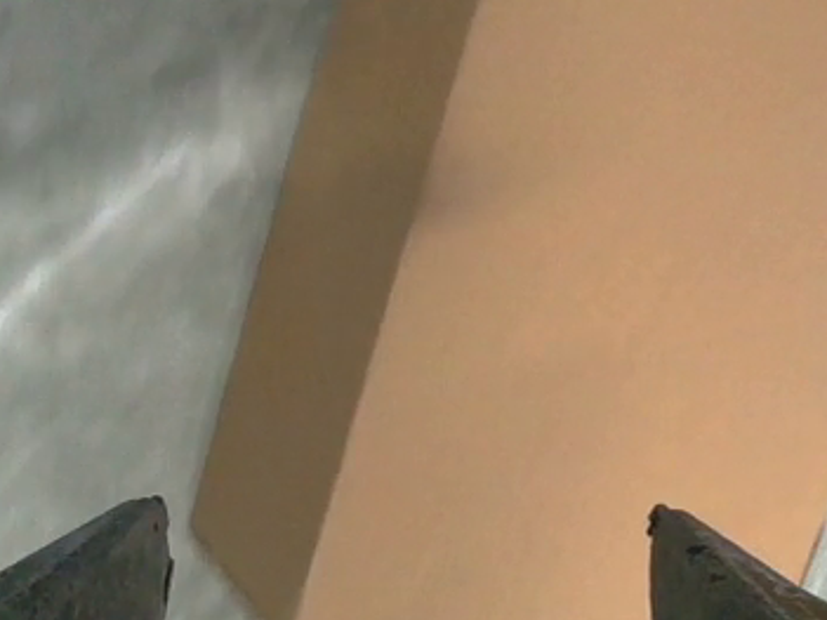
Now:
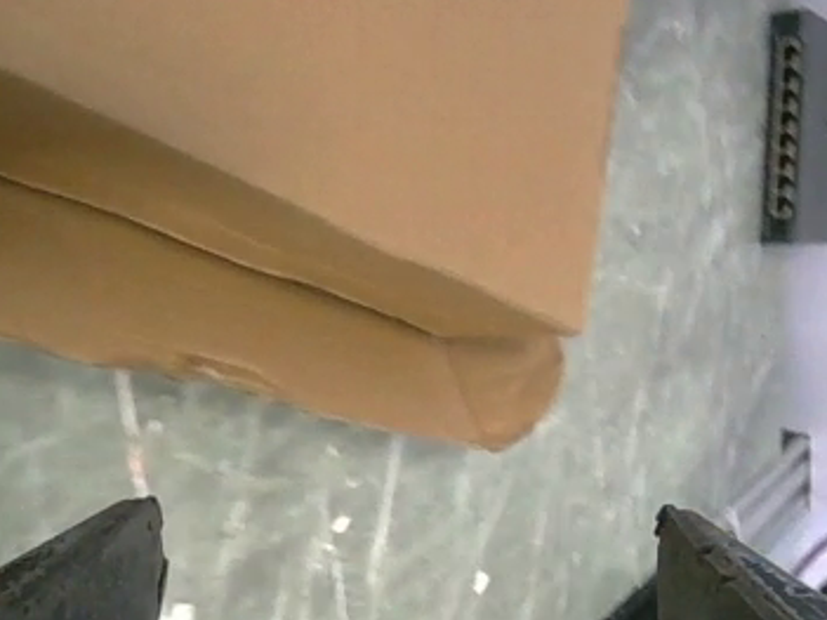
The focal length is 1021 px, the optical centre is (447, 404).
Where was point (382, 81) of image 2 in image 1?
[690, 228]
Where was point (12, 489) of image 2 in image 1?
hidden
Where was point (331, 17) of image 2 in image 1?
[636, 172]
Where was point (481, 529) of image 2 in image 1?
hidden
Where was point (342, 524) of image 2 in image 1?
hidden
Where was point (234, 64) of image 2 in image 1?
[513, 247]
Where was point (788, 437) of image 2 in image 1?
out of view
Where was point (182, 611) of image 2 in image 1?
out of view
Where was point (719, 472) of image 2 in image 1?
out of view
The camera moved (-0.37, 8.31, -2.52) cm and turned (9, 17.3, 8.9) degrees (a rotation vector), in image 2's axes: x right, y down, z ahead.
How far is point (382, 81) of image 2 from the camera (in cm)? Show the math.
In image 1: (690, 228)
Lens distortion: small
Corrected for the turn = (690, 228) rotated by (-9, -17.3, -8.9) degrees = (360, 382)
Parallax in y = 382 - 81 = 301 px
Pixels from centre = 382 - 404 = -22 px
Depth = (focal length * move down - pixels from centre * move ahead) / parallax = (1021 * 8.31 - (-22) * (-2.52)) / 301 = (8484.51 - 55.44) / 301 = 8429.07 / 301 = 28.0 cm
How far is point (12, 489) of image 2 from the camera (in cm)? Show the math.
In image 1: hidden, so can't triangulate
Depth by eye ~ 27.1 cm
